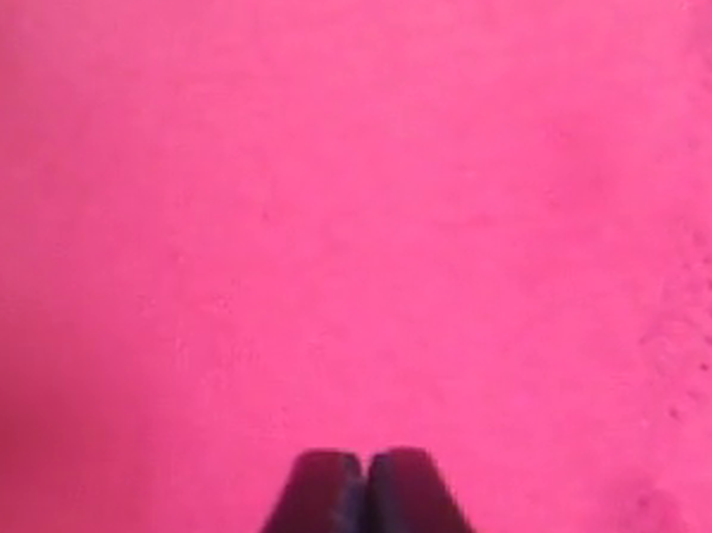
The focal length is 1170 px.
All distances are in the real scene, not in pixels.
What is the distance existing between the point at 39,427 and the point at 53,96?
42mm

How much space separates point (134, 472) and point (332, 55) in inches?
2.31

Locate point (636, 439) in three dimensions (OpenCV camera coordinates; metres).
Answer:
(0.037, 0.023, 0.156)

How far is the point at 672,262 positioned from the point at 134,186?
7.0 centimetres

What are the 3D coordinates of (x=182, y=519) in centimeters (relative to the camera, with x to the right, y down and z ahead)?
(-2.2, 3.2, 15.2)

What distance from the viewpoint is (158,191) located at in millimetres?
148

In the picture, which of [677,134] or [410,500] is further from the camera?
[677,134]

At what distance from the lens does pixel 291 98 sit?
14.8cm

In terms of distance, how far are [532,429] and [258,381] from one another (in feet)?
0.119

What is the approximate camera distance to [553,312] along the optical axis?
153 mm

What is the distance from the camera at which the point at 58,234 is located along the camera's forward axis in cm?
14.8

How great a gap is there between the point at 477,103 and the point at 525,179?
1.2cm

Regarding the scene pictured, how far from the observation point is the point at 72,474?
0.151 meters

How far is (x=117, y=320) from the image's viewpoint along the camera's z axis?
0.149 m

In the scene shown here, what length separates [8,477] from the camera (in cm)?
15.1

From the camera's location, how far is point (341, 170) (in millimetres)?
149

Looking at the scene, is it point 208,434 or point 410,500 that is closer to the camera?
point 410,500

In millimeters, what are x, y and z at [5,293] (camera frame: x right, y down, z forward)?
(-44, 3, 148)

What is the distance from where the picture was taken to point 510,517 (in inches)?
6.12

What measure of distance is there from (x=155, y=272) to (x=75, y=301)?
11mm
